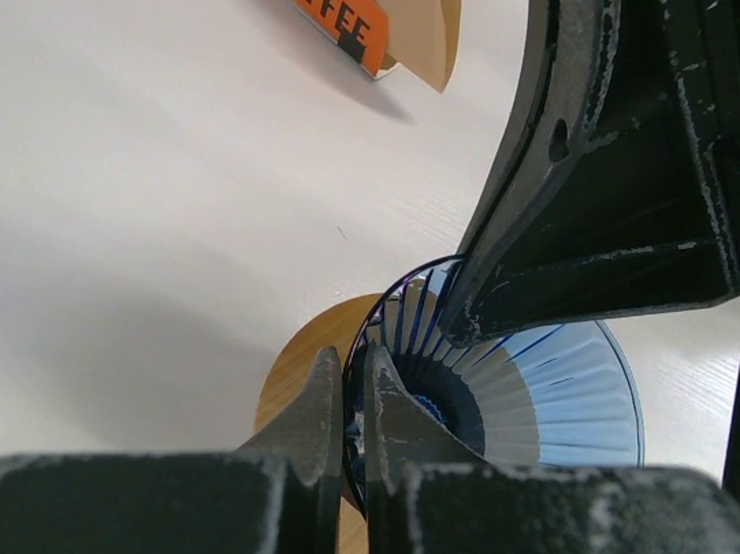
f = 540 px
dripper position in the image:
(551, 389)
